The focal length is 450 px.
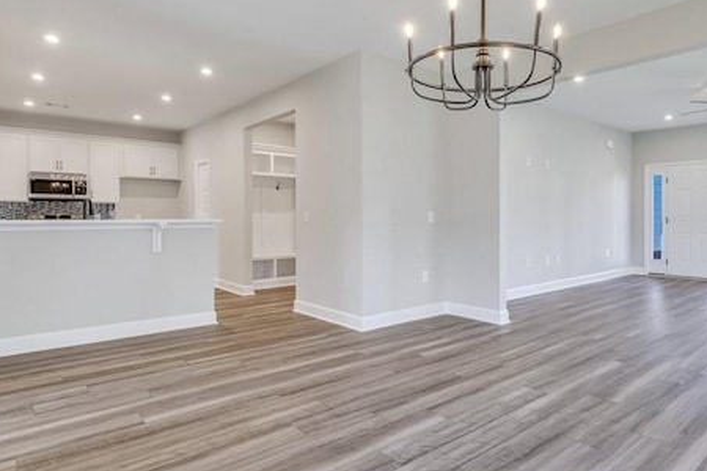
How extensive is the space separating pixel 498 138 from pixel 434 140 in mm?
777

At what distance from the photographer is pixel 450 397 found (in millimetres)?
2857

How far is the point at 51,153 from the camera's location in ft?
25.7

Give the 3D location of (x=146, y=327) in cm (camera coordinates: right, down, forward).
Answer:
(-198, 89, 481)

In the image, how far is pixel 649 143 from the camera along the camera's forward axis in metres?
7.85

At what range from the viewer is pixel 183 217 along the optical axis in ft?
29.4

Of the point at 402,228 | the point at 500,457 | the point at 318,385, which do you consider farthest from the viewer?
the point at 402,228

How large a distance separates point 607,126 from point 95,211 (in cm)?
902

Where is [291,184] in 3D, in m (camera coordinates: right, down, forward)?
(-1.03, -0.90, 8.04)

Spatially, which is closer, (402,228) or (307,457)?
(307,457)

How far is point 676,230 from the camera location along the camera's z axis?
25.1 ft

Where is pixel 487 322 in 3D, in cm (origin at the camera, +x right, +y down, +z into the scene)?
(145, 93, 473)

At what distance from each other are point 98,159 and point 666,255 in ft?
33.5

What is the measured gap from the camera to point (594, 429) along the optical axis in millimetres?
2340

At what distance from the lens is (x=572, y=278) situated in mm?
6909

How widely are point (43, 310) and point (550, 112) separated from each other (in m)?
6.61

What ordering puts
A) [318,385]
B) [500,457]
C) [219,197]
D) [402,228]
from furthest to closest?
[219,197], [402,228], [318,385], [500,457]

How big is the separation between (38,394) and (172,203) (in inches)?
247

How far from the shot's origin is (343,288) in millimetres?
4833

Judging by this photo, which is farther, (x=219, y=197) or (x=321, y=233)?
(x=219, y=197)

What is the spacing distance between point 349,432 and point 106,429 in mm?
1325

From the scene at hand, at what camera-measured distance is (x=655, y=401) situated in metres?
2.64

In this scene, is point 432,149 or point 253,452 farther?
point 432,149
